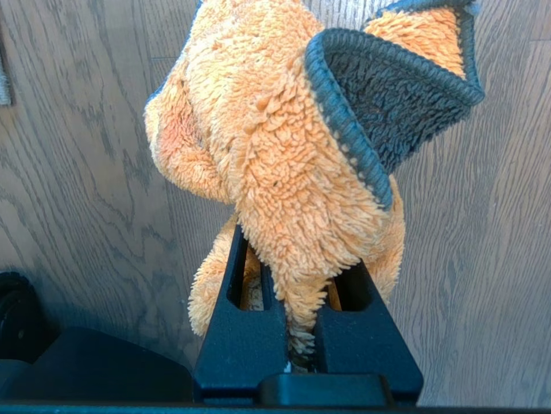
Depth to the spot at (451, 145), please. ~44 cm
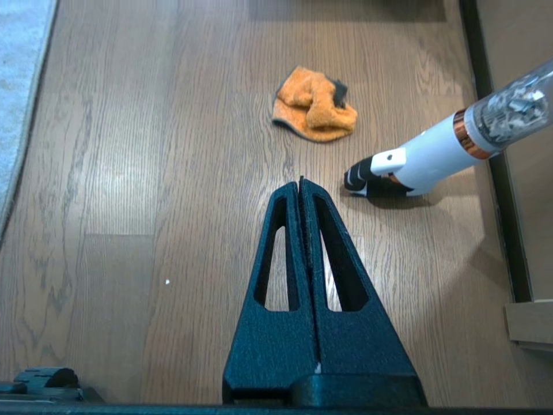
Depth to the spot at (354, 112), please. ~74 cm
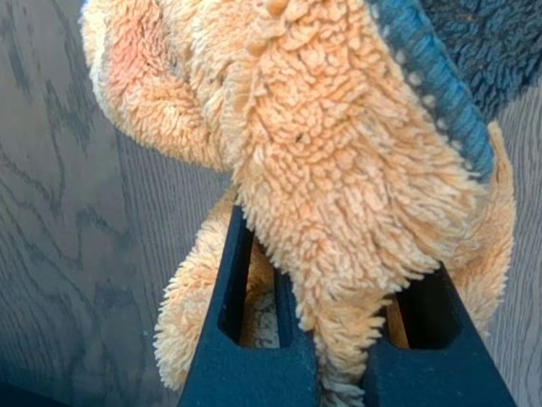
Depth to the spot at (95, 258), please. ~48 cm
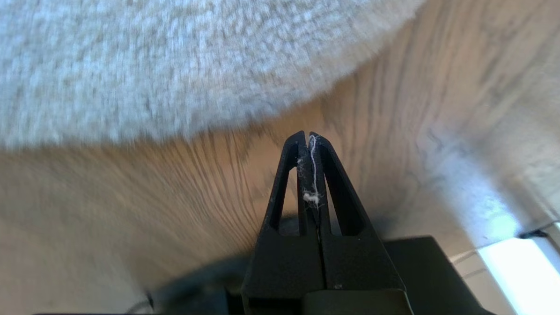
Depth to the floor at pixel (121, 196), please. ~27 cm
